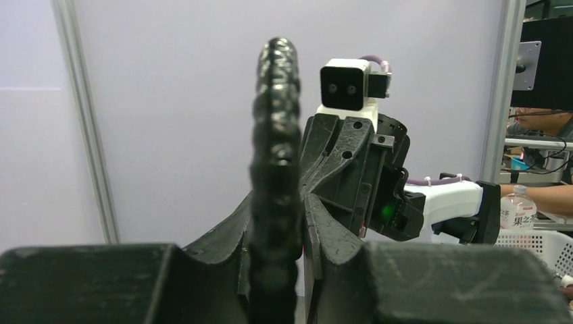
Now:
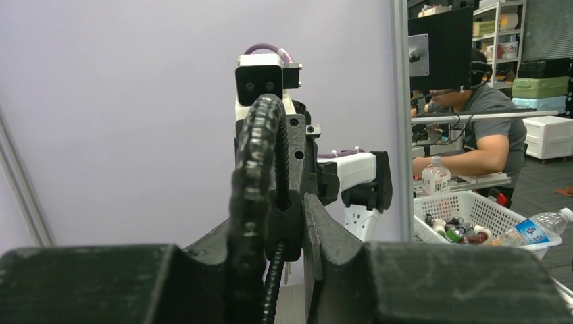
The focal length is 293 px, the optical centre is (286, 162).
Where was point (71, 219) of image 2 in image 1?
[131, 193]
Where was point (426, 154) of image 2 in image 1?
[512, 182]
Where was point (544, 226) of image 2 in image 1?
out of view
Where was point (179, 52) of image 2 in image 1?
[257, 40]
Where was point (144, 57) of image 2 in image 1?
[221, 42]
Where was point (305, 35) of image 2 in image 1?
[394, 33]
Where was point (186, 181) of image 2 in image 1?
[244, 174]
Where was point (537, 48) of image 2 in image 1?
out of view
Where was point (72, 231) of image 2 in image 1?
[131, 205]
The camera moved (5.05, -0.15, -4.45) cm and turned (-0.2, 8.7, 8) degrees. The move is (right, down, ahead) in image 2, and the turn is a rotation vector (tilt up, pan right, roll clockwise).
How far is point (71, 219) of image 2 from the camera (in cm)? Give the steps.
In image 1: (131, 193)
Lens distortion: small
Without the rotation = (131, 193) rotated by (0.2, -8.7, -8) degrees = (75, 222)
Parallax in x = 75 - 71 = 4 px, too small to triangulate
Depth by eye ≈ 80.6 cm
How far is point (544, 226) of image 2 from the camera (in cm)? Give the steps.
In image 1: out of view, so can't triangulate
Depth by eye ≈ 70.6 cm
